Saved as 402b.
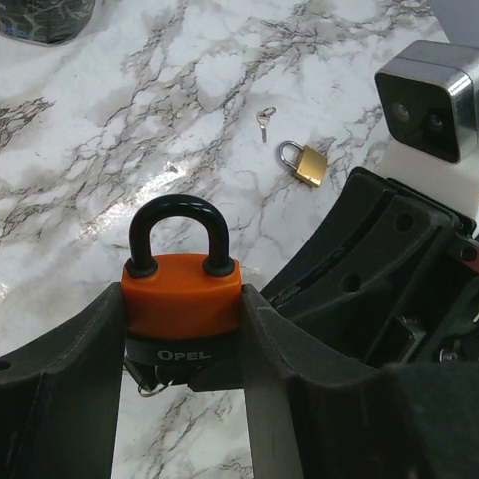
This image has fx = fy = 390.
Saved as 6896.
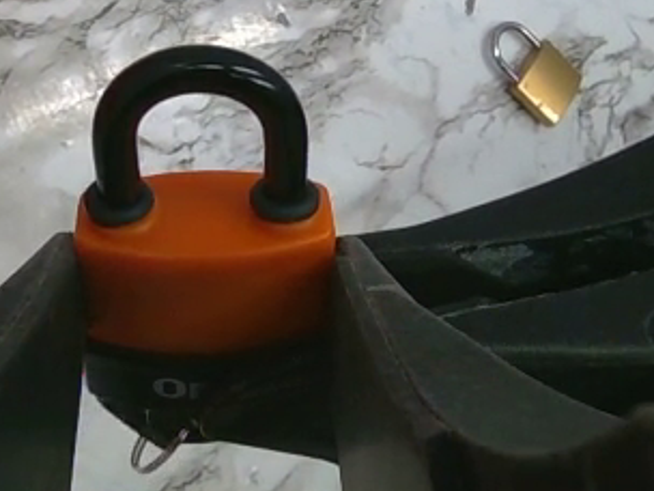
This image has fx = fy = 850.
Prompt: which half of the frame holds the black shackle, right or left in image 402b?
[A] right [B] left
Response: [B] left

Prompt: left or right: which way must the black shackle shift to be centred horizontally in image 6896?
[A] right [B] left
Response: [A] right

